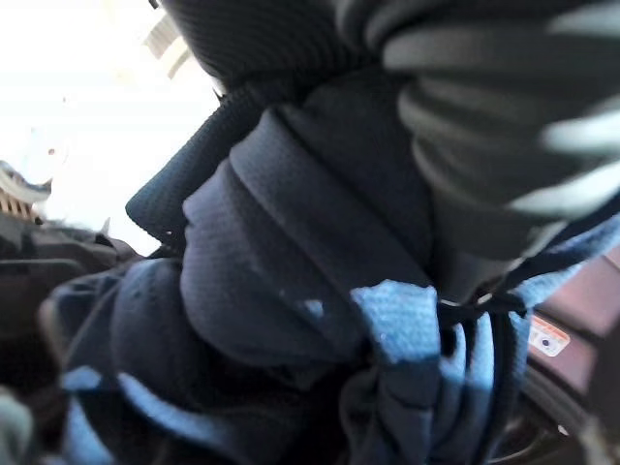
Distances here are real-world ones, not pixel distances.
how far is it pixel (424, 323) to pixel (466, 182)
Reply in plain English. 3.1 cm
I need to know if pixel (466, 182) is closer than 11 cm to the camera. Yes.
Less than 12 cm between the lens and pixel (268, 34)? Yes.
